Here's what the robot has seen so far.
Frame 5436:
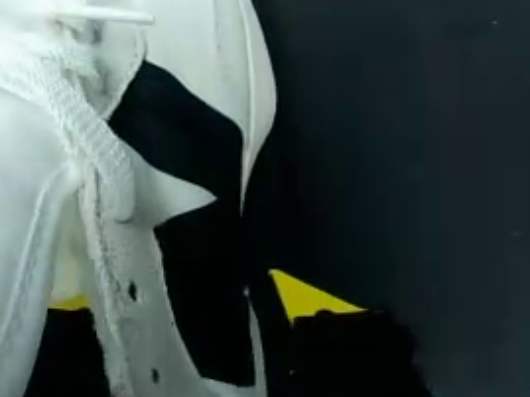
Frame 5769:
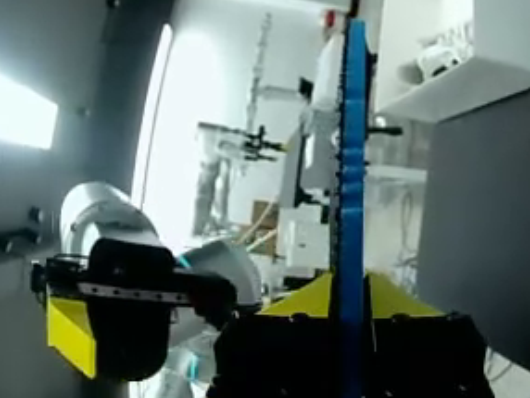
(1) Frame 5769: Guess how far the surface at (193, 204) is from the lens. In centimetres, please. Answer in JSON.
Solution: {"answer_cm": 166.5}
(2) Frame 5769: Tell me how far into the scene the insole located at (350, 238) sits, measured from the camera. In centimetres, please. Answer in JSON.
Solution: {"answer_cm": 9.5}
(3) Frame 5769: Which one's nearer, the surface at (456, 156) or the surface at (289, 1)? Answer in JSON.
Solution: {"answer": "surface at (456, 156)"}
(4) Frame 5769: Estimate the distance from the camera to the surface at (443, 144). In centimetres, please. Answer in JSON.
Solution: {"answer_cm": 72.5}
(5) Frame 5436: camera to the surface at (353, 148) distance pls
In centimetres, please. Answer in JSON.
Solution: {"answer_cm": 16.2}
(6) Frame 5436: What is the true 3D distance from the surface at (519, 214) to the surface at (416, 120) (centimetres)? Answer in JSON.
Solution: {"answer_cm": 7.1}
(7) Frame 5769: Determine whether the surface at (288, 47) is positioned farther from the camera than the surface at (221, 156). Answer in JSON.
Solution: {"answer": true}
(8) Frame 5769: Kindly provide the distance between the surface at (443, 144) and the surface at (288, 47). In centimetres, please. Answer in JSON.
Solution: {"answer_cm": 474.4}
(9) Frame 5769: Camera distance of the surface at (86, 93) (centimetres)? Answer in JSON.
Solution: {"answer_cm": 451.6}
